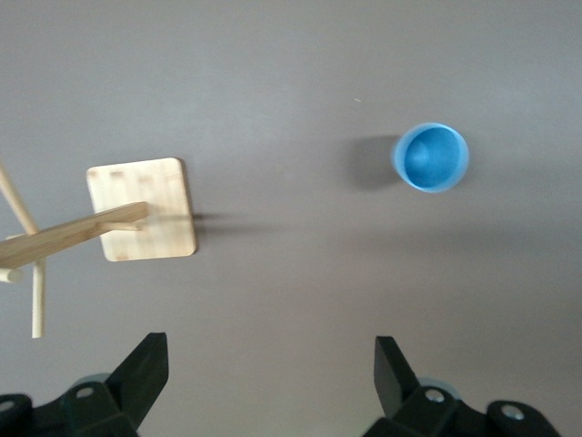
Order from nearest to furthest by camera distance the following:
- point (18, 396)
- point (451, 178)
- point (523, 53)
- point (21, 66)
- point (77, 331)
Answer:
point (18, 396)
point (451, 178)
point (523, 53)
point (21, 66)
point (77, 331)

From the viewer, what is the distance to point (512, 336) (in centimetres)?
56.3

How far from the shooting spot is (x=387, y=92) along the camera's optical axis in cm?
50.8

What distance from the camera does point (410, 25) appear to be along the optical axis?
0.487 metres

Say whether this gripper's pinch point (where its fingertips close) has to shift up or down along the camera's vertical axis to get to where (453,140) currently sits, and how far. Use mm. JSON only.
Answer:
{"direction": "up", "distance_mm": 165}

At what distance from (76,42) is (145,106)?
0.141 m

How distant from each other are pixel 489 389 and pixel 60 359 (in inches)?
30.50

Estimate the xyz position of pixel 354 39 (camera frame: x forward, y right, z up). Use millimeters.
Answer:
(498, 86, 260)

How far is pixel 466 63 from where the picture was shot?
0.490 m

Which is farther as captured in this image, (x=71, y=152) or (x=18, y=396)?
(x=71, y=152)

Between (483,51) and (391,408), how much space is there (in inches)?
20.66

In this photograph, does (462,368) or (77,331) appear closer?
(462,368)

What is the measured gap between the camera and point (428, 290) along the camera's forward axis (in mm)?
562

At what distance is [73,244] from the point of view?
397mm

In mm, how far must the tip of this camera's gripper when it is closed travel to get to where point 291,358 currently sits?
480

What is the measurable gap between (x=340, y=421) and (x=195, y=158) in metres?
0.520

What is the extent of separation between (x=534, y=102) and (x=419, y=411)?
54.4cm

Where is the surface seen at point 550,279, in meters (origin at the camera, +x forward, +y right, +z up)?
(0.539, 0.396, -0.087)

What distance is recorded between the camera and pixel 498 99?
19.50 inches

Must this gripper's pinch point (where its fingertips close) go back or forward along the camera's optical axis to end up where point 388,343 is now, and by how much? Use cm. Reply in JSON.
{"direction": "back", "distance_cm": 2.4}

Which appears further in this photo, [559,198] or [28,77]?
[28,77]

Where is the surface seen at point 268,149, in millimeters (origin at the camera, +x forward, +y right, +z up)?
(542, -39, 112)

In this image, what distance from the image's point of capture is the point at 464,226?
0.536 metres

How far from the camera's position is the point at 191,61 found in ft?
1.729

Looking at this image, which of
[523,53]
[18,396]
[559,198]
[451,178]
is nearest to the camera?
[18,396]

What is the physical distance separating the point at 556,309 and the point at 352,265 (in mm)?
325

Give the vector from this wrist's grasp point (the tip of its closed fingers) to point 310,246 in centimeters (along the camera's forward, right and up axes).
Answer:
(40.3, 3.7, 2.4)
